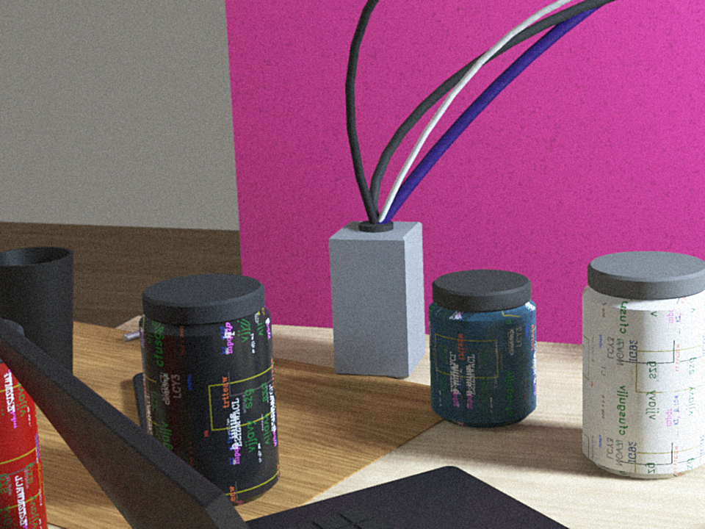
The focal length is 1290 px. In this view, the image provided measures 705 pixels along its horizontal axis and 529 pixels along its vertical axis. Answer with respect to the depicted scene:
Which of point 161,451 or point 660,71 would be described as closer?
point 161,451

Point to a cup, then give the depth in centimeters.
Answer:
(40, 297), 105.8 centimeters

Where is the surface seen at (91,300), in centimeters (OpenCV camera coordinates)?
(-99.1, 13.8, 490.2)

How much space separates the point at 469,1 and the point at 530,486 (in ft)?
2.267

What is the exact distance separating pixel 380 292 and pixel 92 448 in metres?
0.489

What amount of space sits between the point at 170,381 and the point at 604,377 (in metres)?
0.285

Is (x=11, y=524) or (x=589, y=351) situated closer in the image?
(x=11, y=524)

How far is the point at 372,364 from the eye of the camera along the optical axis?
108.5 centimetres

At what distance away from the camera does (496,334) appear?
0.939 meters

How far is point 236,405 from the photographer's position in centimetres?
82.2

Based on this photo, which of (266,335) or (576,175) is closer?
(266,335)

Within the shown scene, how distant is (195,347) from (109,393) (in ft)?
0.957

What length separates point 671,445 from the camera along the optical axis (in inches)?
33.46

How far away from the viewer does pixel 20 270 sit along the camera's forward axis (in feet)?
3.437

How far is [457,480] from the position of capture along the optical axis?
842mm

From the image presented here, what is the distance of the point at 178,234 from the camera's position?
6021 millimetres

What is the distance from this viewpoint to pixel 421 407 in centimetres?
101.0

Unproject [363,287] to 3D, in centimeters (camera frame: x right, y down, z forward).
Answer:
(0.9, 1.9, 107.0)
